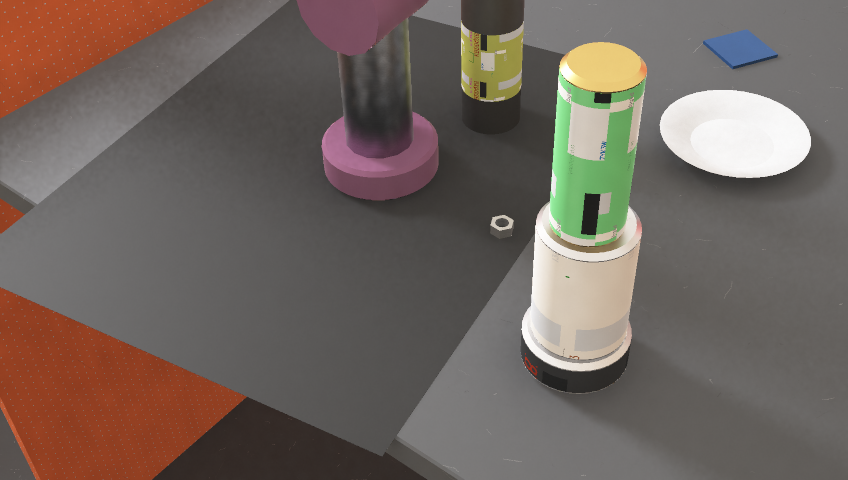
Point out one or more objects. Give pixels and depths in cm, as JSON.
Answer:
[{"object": "plate", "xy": [735, 133], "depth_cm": 102.2}, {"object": "can", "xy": [595, 142], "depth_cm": 63.6}]

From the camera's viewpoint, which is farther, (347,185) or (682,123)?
(682,123)

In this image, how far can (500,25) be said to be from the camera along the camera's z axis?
95.6 centimetres

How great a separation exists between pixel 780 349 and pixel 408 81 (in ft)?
1.288

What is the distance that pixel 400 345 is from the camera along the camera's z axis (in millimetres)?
834

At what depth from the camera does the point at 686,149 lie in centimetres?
99.5

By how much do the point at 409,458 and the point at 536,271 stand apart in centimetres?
17.1

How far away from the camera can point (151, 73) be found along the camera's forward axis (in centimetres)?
114.2

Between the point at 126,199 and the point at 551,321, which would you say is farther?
the point at 126,199

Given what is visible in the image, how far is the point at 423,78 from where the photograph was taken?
1.118 m

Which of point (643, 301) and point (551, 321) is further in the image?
point (643, 301)

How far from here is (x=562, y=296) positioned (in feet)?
2.387

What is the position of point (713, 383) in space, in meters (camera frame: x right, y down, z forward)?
(0.224, 0.111, 0.796)

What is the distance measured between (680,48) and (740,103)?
0.432 feet

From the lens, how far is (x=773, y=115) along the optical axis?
1028 millimetres

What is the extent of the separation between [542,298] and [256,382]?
238 mm

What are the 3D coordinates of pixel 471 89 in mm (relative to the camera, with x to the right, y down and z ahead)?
(47, -148, 1013)

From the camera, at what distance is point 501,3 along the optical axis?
3.096ft
